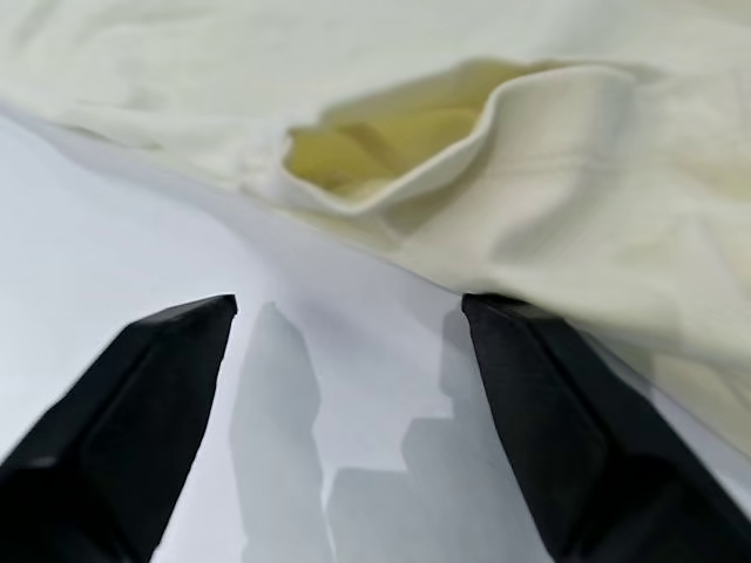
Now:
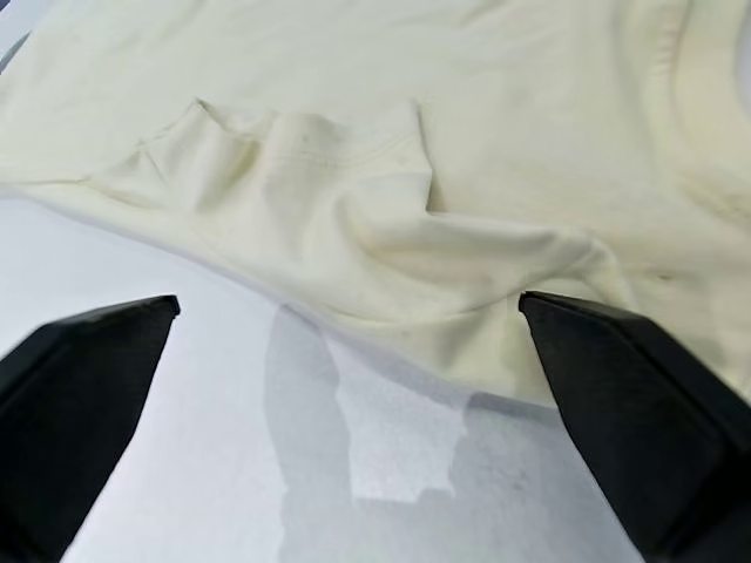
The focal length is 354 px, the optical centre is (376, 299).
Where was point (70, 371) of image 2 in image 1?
on the gripper
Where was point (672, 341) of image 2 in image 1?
on the gripper
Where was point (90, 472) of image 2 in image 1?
on the gripper
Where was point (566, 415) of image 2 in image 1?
on the gripper
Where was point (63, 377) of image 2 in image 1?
on the gripper
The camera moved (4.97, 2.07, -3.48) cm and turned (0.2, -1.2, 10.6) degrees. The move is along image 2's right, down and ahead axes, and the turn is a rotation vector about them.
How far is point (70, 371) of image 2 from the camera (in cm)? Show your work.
Same point in image 1: it moves with the camera, so can't triangulate
Depth by eye ≈ 6.3 cm
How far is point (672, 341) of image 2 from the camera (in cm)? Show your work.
Same point in image 1: it moves with the camera, so can't triangulate
Depth by eye ≈ 6.1 cm
